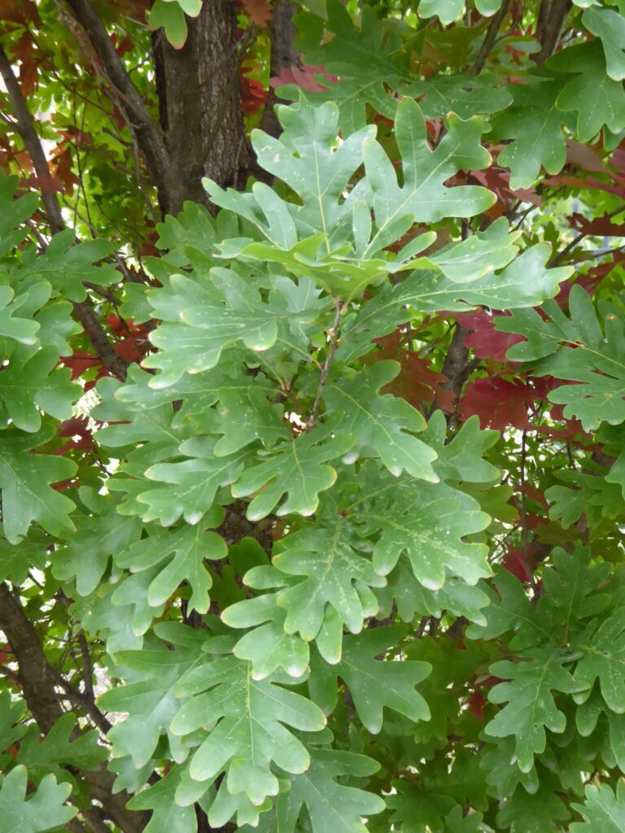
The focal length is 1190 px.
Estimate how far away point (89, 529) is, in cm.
84.9
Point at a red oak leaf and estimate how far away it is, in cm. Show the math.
Position in the image: (487, 337)
Endpoints: (460, 316), (508, 359)
Size in the image = √((508 − 460)² + (359 − 316)²) = 64 px
Real size ≈ 5.3 cm
Distance from the camera = focal length × real size ÷ size in the image = 1190 × 5.3 ÷ 64 = 98.5 cm
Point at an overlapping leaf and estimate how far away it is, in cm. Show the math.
Position in the image: (243, 726)
Endpoints: (186, 673), (300, 772)
Size in the image = √((300 − 186)² + (772 − 673)²) = 151 px
Real size ≈ 9.5 cm
Distance from the camera = focal length × real size ÷ size in the image = 1190 × 9.5 ÷ 151 = 74.9 cm
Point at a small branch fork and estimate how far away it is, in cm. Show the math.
Position in the image: (325, 363)
Endpoints: (309, 429), (341, 303)
Size in the image = √((341 − 309)² + (429 − 303)²) = 130 px
Real size ≈ 8.3 cm
Distance from the camera = focal length × real size ÷ size in the image = 1190 × 8.3 ÷ 130 = 76.0 cm
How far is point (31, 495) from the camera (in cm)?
81.4
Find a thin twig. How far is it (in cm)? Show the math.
Position in the image: (524, 516)
Endpoints: (522, 432), (534, 602)
Size in the image = √((534 − 522)² + (602 − 432)²) = 170 px
Real size ≈ 14.9 cm
Distance from the camera = focal length × real size ÷ size in the image = 1190 × 14.9 ÷ 170 = 104.3 cm
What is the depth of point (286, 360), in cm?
79.3
